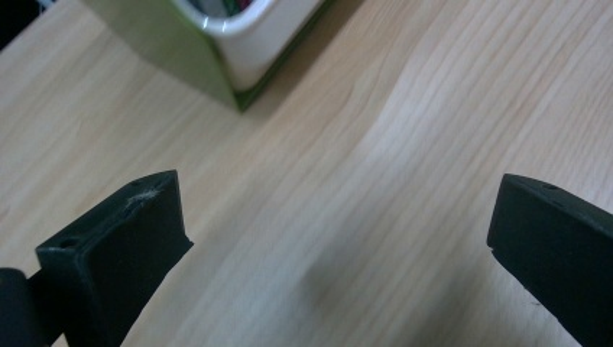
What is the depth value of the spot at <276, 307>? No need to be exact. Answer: 13 cm, roughly.
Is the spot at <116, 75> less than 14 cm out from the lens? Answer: nope
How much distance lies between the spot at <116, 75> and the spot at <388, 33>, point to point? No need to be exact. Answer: Around 20 cm, point to point.
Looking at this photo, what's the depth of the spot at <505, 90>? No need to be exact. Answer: Approximately 14 cm.
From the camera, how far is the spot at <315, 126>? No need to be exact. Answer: Its depth is about 16 cm.
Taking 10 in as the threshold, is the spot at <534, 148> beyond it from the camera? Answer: nope
